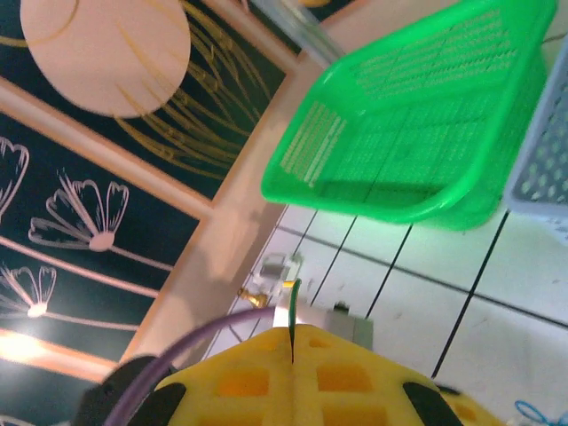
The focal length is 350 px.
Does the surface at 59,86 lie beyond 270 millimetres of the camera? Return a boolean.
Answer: True
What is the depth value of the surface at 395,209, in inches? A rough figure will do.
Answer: About 12 inches.
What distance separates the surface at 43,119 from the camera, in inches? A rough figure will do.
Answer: About 22 inches.
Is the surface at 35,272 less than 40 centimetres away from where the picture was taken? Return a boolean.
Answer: False
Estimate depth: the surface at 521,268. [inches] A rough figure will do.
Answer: About 12 inches.
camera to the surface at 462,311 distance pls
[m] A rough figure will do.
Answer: About 0.32 metres.
